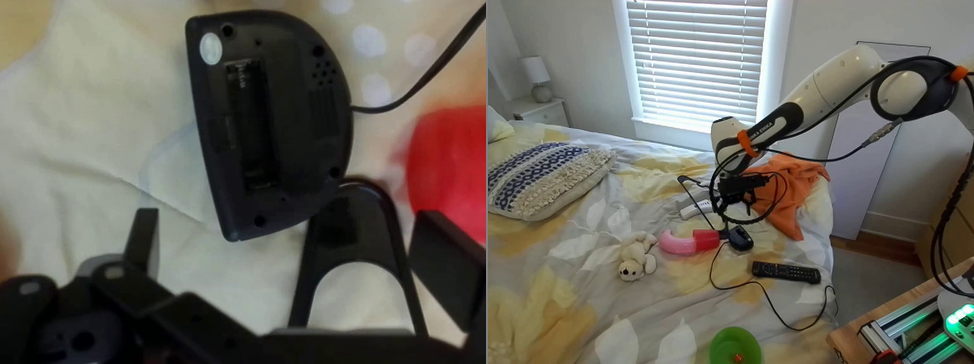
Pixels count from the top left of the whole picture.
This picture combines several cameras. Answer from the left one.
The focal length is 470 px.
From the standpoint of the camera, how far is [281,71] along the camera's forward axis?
0.20m

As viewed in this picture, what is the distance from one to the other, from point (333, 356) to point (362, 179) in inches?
6.35

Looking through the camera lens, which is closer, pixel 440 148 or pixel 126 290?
pixel 126 290

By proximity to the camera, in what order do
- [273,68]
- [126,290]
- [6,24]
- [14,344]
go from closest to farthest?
[14,344] < [126,290] < [273,68] < [6,24]

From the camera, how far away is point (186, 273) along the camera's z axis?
9.85 inches

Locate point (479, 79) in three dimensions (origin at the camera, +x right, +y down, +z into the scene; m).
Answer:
(0.112, -0.049, 0.236)

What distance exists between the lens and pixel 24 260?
24.5cm

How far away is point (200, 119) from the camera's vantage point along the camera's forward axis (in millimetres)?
205

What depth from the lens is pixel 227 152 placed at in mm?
207

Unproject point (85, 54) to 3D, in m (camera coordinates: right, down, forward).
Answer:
(-0.080, -0.065, 0.231)

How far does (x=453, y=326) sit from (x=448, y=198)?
0.09m

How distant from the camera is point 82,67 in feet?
0.76

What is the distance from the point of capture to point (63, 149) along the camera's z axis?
239 millimetres

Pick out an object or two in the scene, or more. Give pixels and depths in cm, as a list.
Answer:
- alarm clock (301, 98): 20.8 cm

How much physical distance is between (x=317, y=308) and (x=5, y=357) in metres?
0.19

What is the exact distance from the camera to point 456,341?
0.26 metres

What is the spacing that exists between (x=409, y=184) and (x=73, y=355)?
7.19 inches

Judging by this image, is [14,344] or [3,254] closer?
[14,344]
